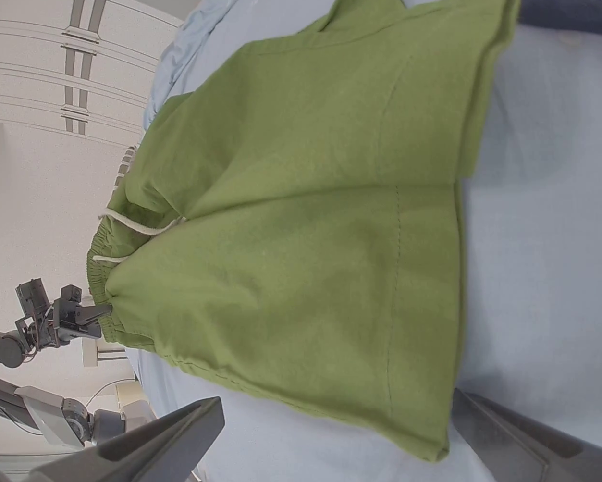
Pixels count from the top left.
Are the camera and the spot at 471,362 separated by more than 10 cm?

no

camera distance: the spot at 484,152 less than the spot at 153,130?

yes

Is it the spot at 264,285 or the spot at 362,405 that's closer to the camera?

The spot at 362,405 is in front.

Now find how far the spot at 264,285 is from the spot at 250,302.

Close to 1.7 cm.

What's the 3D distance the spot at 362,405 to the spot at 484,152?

Around 10.5 cm.

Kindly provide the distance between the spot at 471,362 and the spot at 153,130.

My estimate is 29.5 cm.

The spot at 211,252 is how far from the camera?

It's about 15.4 cm away.

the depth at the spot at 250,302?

It's 13.9 cm away.

